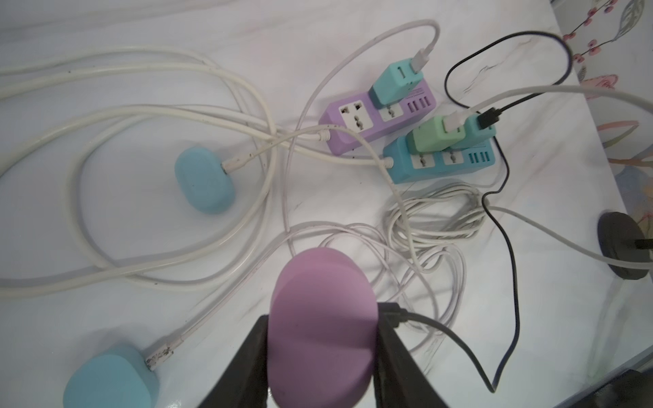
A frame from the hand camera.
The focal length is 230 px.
Prompt: Relative to the purple power strip @ 372,122, is the gripper positioned on the left or the right in this image?
(1) right
(2) left
Response: 2

Prompt: which way sideways does the blue power strip @ 413,167 need to go in the picture to line up with the gripper?
(1) right
(2) left
Response: 2

Prompt: Looking at the photo, should the gripper move up or down to increase its distance from the purple power strip @ 372,122?
(1) down
(2) up
Response: 1

Prompt: Looking at this image, if the gripper moves 100 mm forward, will the fingertips stop short of the blue power strip @ 413,167?
(1) No
(2) Yes
Response: 2

